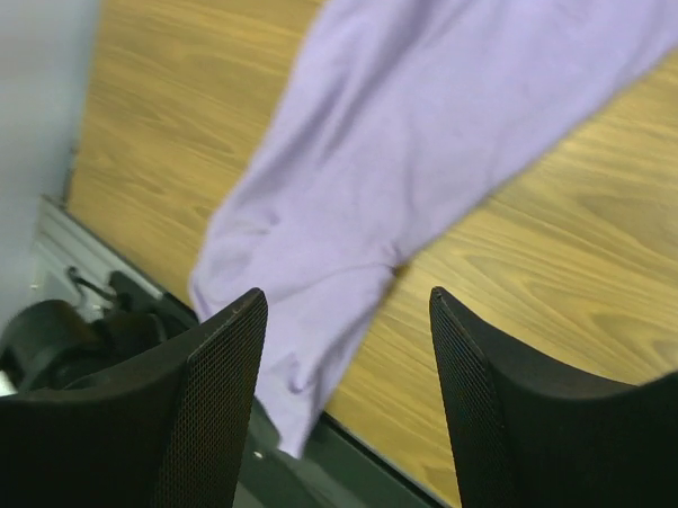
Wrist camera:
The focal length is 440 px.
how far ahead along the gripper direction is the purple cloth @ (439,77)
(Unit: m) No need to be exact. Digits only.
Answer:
0.21
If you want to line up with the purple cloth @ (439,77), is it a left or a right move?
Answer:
right
